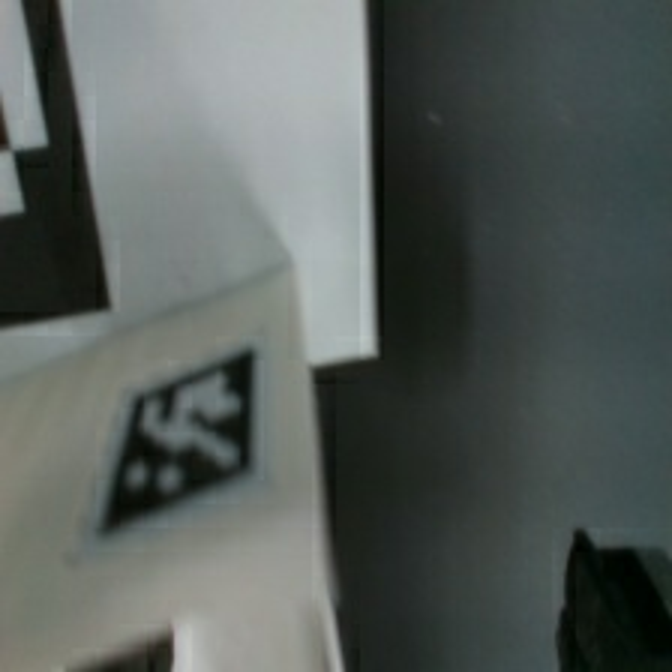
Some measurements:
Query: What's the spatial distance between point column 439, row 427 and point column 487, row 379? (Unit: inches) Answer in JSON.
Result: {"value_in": 0.5}
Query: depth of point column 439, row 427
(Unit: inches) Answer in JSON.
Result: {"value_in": 4.2}
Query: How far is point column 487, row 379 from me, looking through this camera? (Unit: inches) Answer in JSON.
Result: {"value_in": 4.1}
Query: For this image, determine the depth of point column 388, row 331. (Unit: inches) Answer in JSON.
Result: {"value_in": 3.9}
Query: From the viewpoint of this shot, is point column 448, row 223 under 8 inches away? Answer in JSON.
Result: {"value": true}
